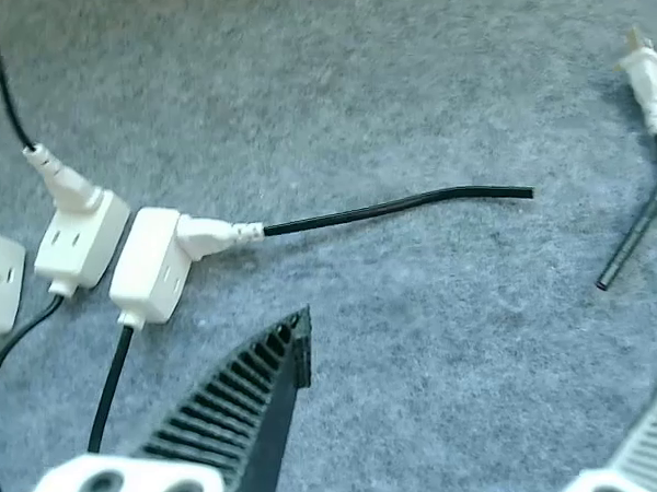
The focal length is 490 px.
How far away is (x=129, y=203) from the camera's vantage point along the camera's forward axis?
274 millimetres

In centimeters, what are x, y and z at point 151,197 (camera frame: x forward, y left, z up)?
(27.3, 9.7, 2.7)

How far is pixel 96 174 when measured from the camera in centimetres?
28.7

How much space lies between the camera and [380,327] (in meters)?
0.218

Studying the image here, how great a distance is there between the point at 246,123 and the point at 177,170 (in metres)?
0.047

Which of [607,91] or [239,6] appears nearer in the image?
[607,91]

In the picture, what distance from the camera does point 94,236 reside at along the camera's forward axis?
24.5cm

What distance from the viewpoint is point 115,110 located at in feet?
1.004

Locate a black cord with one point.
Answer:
(361, 212)

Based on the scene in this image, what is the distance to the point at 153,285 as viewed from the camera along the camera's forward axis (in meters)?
0.218

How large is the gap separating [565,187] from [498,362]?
8.9cm

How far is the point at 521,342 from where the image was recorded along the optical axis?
0.668 ft

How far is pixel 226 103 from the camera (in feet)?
0.955

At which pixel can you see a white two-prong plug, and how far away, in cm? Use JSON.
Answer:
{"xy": [215, 235], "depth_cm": 23.3}

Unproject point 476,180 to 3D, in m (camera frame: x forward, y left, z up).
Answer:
(0.239, -0.072, 0.031)

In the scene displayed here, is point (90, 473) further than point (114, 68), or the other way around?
point (114, 68)

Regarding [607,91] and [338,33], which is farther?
[338,33]

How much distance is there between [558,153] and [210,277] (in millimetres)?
179

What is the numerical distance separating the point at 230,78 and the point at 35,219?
138mm
